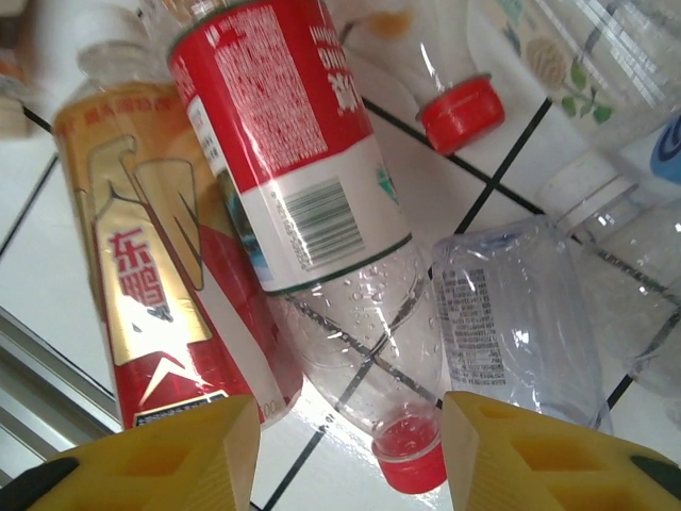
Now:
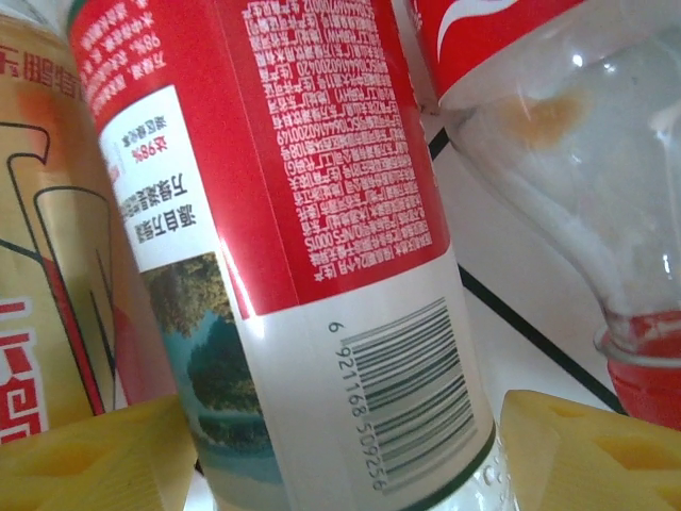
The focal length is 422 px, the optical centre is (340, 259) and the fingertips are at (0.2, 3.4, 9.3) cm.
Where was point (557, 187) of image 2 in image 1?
[402, 57]
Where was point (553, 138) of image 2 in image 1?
[400, 35]
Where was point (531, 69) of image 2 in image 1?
out of view
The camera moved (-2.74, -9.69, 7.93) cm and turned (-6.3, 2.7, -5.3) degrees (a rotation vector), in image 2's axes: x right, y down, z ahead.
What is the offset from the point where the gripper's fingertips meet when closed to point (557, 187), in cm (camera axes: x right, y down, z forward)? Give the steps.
Same point in image 1: (402, 57)
Lens distortion: small
Without the rotation = (402, 57) rotated by (6.3, -2.7, 5.3) degrees = (407, 5)
Shift in y = 5 - 187 = -182 px
Pixels from centre = 5 - 259 = -254 px
Depth = (focal length × move down - pixels from centre × move ahead) / shift = (422 × (-9.69) - (-254) × 7.93) / (-182) = (-4089.18 - (-2014.22)) / (-182) = -2074.96 / (-182) = 11.4 cm
Right of the camera = (x - centre x) × depth / focal length = (557 - 340) × 11.4 / 422 = 5.9 cm
Down from the camera = (y - centre y) × depth / focal length = (187 - 259) × 11.4 / 422 = -1.9 cm
From the fingertips = (right, down, depth) - fingertips = (5.9, -1.9, 11.4) - (0.2, 3.4, 9.3) = (5.7, -5.3, 2.1) cm
Between the fingers? no
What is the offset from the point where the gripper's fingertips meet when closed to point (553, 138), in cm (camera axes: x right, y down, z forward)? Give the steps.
Same point in image 1: (400, 35)
Lens distortion: small
Without the rotation = (400, 35) rotated by (6.3, -2.7, 5.3) degrees = (407, -20)
Shift in y = -20 - 138 = -158 px
Pixels from centre = -20 - 259 = -279 px
Depth = (focal length × move down - pixels from centre × move ahead) / shift = (422 × (-9.69) - (-279) × 7.93) / (-158) = (-4089.18 - (-2212.47)) / (-158) = -1876.71 / (-158) = 11.9 cm
Right of the camera = (x - centre x) × depth / focal length = (553 - 340) × 11.9 / 422 = 6.0 cm
Down from the camera = (y - centre y) × depth / focal length = (138 - 259) × 11.9 / 422 = -3.4 cm
From the fingertips = (right, down, depth) - fingertips = (6.0, -3.4, 11.9) - (0.2, 3.4, 9.3) = (5.8, -6.8, 2.6) cm
Between the fingers? no
